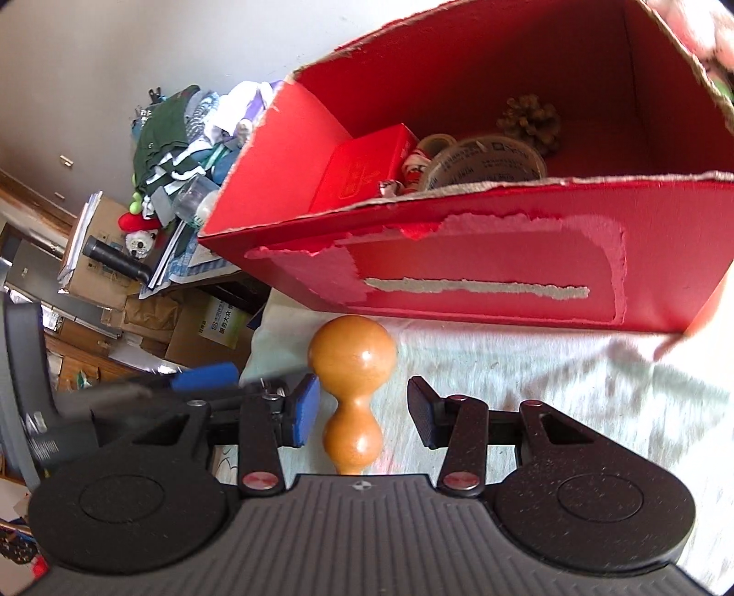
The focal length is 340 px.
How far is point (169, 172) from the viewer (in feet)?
1.99

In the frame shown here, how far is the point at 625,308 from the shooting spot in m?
0.13

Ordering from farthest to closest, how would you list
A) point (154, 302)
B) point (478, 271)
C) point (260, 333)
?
point (154, 302) → point (260, 333) → point (478, 271)

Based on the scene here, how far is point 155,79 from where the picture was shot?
671 millimetres

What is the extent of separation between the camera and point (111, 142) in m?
0.95

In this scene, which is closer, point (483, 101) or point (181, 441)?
point (181, 441)

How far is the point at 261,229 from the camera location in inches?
6.58

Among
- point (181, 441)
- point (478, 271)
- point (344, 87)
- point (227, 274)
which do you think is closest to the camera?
point (181, 441)

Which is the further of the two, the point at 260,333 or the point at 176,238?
the point at 176,238

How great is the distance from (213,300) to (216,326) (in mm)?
108

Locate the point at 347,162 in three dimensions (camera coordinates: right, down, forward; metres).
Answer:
(-0.014, -0.126, 0.300)

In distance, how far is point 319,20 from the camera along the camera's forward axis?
20.05 inches

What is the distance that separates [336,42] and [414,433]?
713 millimetres

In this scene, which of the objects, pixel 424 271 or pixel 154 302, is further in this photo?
pixel 154 302

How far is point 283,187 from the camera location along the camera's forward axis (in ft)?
0.90

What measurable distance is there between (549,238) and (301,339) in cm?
24.3

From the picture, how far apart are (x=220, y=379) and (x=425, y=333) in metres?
0.15

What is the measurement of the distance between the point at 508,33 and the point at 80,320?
383.0 cm

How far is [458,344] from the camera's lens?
0.703 ft

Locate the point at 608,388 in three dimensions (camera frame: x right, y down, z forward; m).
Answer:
(0.136, 0.050, 0.150)

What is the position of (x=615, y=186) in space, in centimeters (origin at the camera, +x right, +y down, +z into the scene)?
(7.1, -3.1, 7.3)

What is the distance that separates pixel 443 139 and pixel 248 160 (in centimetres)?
15.7

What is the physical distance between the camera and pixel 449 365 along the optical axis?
21.2 cm
